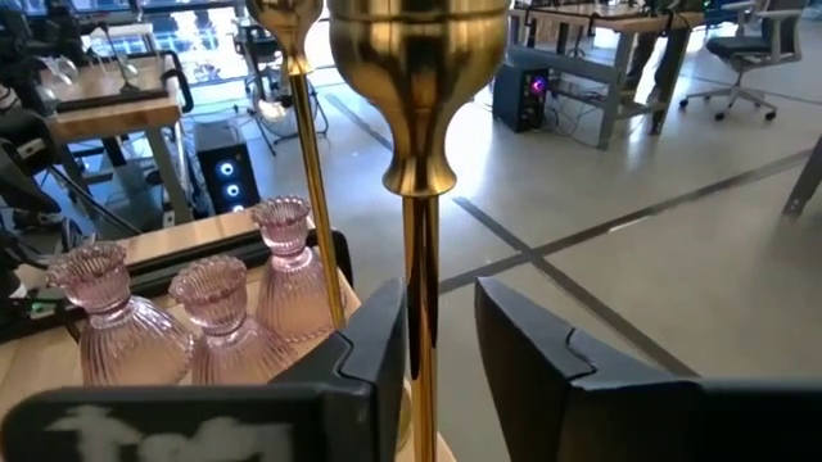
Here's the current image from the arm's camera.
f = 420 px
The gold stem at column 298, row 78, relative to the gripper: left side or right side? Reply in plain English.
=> To bring the tool in line with the gold stem at column 298, row 78, nudge it left.
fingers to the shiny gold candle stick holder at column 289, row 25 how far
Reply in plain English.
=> The separation between the fingertips and the shiny gold candle stick holder at column 289, row 25 measures 9.6 cm.
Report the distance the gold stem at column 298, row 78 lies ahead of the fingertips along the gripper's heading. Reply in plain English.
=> In the gripper's forward direction, the gap from the tips to the gold stem at column 298, row 78 measures 5.0 cm.
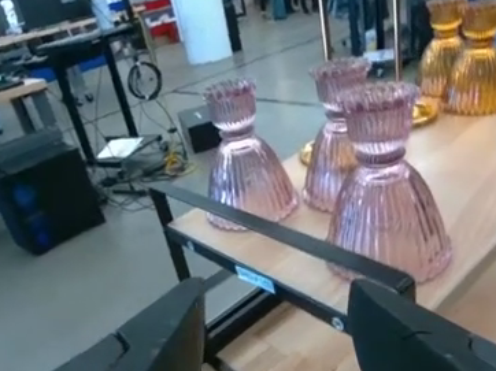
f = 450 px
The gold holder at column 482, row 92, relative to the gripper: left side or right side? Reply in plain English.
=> To bring the tool in line with the gold holder at column 482, row 92, nudge it right.
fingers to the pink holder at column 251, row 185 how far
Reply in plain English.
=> The separation between the fingertips and the pink holder at column 251, row 185 measures 19.7 cm.
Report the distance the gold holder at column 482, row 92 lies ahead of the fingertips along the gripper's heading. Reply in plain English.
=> In the gripper's forward direction, the gap from the tips to the gold holder at column 482, row 92 measures 30.9 cm.
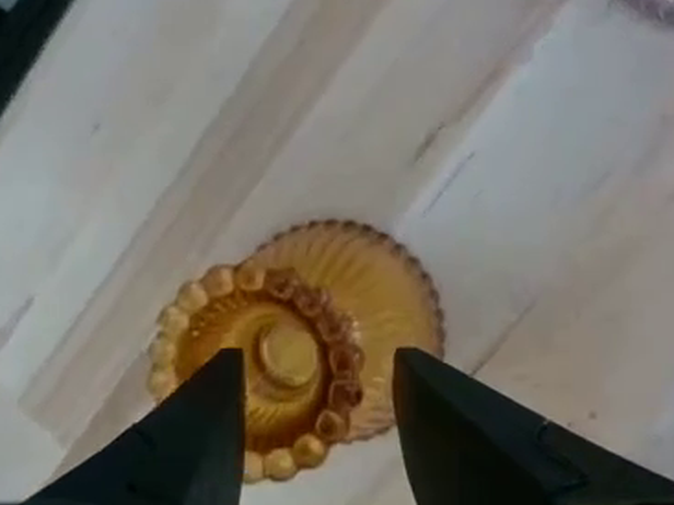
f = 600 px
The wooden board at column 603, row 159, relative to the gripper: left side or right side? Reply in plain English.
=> To bring the tool in line with the wooden board at column 603, row 159, nudge it right.
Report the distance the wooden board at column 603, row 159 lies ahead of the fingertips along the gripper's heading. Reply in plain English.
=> In the gripper's forward direction, the gap from the tips to the wooden board at column 603, row 159 measures 7.5 cm.
